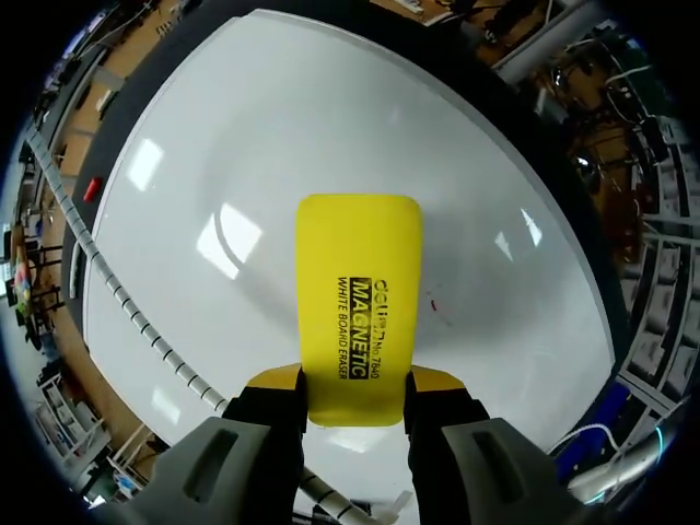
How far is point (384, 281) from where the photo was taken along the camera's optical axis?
81 millimetres

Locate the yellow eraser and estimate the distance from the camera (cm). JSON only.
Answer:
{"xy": [360, 284], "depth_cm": 8.1}

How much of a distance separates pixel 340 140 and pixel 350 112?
0.027 metres

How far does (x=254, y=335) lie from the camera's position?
16.8 cm

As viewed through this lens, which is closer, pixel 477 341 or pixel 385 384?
pixel 385 384

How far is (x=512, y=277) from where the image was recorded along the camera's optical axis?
0.551ft

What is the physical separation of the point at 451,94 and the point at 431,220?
0.120m

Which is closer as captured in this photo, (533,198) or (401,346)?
(401,346)

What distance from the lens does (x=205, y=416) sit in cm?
18.0

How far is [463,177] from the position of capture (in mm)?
157

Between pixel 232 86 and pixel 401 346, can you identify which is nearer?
pixel 401 346

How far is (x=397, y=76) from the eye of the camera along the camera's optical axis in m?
0.143

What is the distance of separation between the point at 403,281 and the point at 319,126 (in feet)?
0.451

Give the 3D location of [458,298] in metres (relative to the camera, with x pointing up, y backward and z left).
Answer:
(-0.024, -0.169, -0.082)

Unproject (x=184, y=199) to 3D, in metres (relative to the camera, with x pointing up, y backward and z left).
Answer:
(0.058, -0.151, 0.147)

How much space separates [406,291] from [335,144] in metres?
0.125

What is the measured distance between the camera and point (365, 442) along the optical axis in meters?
0.188

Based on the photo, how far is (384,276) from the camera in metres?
0.081
